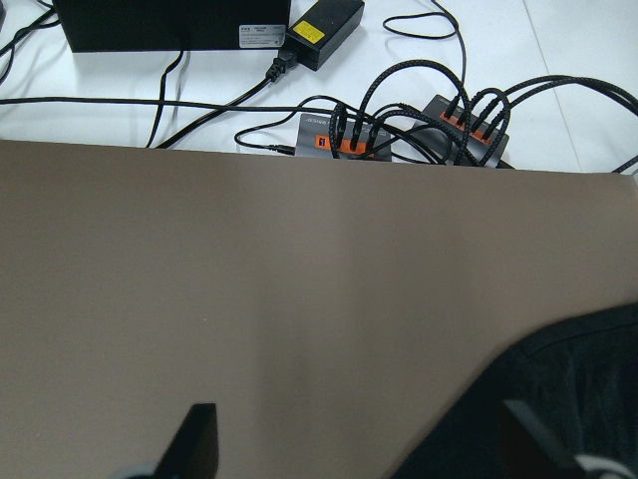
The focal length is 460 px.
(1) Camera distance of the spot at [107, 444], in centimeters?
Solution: That's 24.6 centimeters.
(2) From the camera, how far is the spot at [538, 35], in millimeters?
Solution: Maybe 548 millimeters.
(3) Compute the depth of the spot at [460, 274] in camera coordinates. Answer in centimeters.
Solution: 32.9 centimeters from the camera.
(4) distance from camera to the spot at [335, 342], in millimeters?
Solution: Roughly 292 millimeters.
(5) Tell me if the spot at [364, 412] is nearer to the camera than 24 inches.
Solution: yes
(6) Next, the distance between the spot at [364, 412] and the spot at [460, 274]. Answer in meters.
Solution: That's roughly 0.119 meters.
